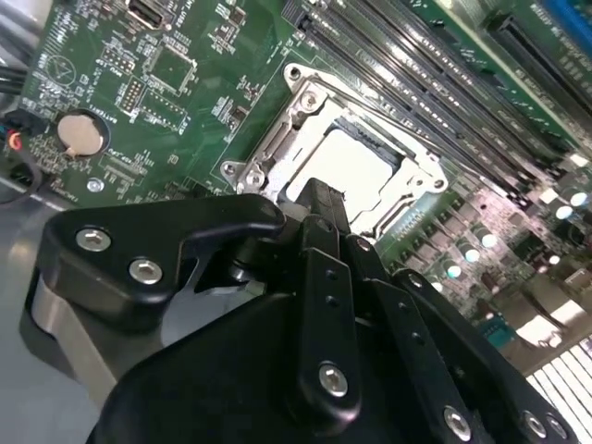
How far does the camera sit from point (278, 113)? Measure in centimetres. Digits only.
17.4
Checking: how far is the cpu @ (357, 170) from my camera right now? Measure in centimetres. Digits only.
18.1
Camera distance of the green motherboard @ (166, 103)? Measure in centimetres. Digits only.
17.0
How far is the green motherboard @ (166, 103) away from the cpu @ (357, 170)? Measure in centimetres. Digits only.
9.6
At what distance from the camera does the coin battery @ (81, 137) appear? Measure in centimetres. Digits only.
17.0
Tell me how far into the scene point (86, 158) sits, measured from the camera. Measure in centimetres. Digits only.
18.2
